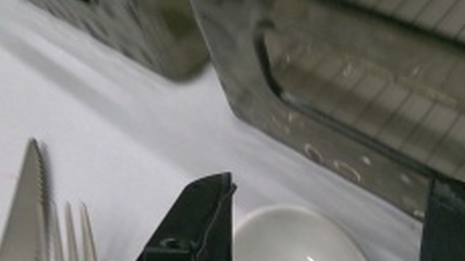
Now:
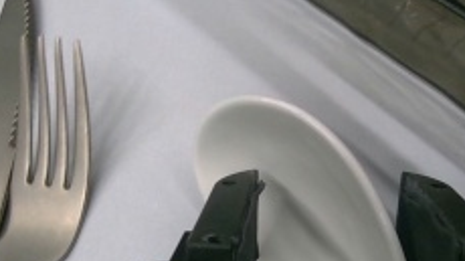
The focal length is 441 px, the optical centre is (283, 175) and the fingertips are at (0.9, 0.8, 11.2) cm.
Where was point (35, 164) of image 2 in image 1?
out of view
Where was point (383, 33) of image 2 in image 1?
[332, 158]
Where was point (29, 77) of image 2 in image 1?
[45, 232]
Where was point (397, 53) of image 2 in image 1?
[346, 172]
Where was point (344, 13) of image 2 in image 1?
[297, 143]
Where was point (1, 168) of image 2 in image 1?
out of view
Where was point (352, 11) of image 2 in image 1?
[303, 142]
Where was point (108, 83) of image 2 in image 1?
[110, 227]
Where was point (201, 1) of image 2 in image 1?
[181, 146]
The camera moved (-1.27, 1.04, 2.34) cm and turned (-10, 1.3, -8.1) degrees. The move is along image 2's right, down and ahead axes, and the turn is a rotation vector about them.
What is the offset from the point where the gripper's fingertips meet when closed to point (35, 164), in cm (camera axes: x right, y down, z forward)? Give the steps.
Same point in image 1: out of view, so can't triangulate
Depth by eye ≈ 12.6 cm
Right of the camera = (x - centre x) * depth / focal length = (35 - 283) * 12.6 / 441 = -7.1 cm
Down from the camera = (y - centre y) * depth / focal length = (164 - 175) * 12.6 / 441 = -0.3 cm
From the fingertips = (right, down, depth) - fingertips = (-7.1, -0.3, 12.6) - (0.9, 0.8, 11.2) = (-8.0, -1.1, 1.4) cm
Would the fingertips close on that exact spot? no
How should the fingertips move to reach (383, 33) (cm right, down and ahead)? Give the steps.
Same point in image 1: (332, 158)
Lens distortion: small
Corrected for the turn = (332, 158) rotated by (10, -1.3, 8.1) degrees = (330, 87)
Shift in y = 87 - 33 = 54 px
Pixels from centre = 87 - 175 = -88 px
Depth = (focal length * move down - pixels from centre * move ahead) / shift = (441 * 1.04 - (-88) * 2.34) / 54 = (458.64 - (-205.92)) / 54 = 664.56 / 54 = 12.3 cm
Right of the camera = (x - centre x) * depth / focal length = (383 - 283) * 12.3 / 441 = 2.8 cm
Down from the camera = (y - centre y) * depth / focal length = (33 - 175) * 12.3 / 441 = -4.0 cm
From the fingertips = (right, down, depth) - fingertips = (2.8, -4.0, 12.3) - (0.9, 0.8, 11.2) = (1.9, -4.8, 1.1) cm
Would the fingertips close on that exact spot? no
